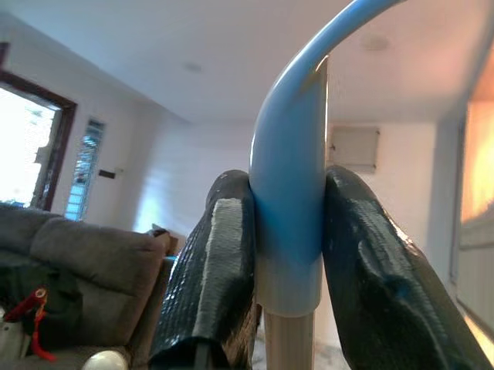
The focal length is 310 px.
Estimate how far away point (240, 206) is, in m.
0.07
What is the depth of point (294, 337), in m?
0.10
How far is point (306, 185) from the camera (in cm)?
8.0
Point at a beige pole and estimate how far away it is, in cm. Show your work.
Position in the image: (288, 339)
Edge pixels: (265, 340), (313, 340)
Size in pixels = 313 - 265 = 48 px
Actual size: about 1.6 cm
Distance = focal length * actual size / size in pixels = 310 * 1.6 / 48 = 10.3 cm
